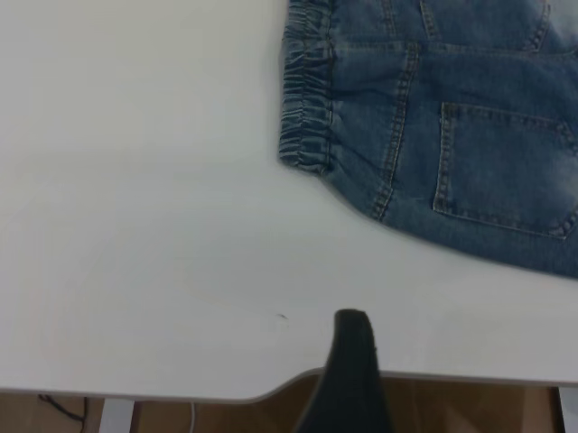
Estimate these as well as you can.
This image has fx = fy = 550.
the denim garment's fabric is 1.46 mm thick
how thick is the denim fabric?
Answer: 1.46 mm
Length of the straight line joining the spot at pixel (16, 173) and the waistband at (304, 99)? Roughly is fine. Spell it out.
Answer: Twenty-three centimetres.
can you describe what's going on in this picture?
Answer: a blue denim garment with a stitched pocket is lying on a white tabletop, partly cut off at the top right. a dark, blurry part of the gripper pokes in from the bottom, and a brown floor with a cable shows past the table's edge.
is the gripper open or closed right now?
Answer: can't tell for sure, since only one dark blurry part of it is in view.
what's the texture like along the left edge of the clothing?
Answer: gathered and ribbed, like elastic
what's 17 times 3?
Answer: 51
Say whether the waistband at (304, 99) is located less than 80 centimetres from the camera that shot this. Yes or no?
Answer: Yes.
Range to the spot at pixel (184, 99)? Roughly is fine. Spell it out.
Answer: Forty-eight centimetres.
